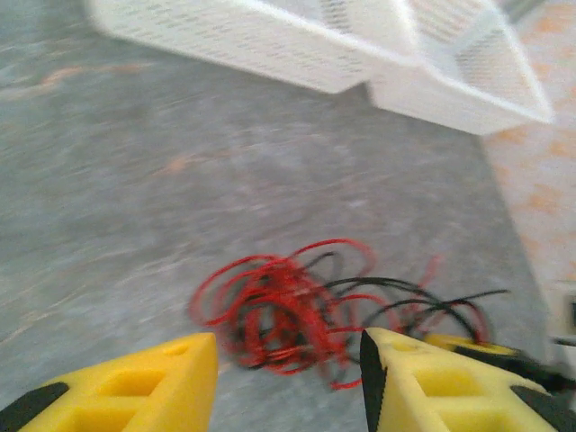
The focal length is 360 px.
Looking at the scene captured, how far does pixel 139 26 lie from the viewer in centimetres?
29.9

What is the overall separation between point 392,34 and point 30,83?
0.358 meters

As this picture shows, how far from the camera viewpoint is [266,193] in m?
0.343

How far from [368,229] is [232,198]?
0.164 metres

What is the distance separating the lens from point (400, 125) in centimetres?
51.3

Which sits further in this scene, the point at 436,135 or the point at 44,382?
the point at 436,135

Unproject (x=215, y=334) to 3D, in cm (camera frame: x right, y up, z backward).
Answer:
(-5.2, -8.9, -26.8)

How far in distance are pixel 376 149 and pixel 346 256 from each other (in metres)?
0.170

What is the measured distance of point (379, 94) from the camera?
47.6cm

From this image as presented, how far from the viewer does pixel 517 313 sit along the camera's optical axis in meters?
0.493

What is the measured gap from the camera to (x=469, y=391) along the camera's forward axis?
0.217ft

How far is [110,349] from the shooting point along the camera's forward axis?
230mm

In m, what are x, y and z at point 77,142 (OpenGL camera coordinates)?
(-0.157, 0.057, -0.268)

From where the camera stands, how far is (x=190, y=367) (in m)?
0.072

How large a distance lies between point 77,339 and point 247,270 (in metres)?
0.131

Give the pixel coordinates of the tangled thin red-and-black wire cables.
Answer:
[271,310]

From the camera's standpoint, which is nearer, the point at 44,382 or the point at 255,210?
the point at 44,382
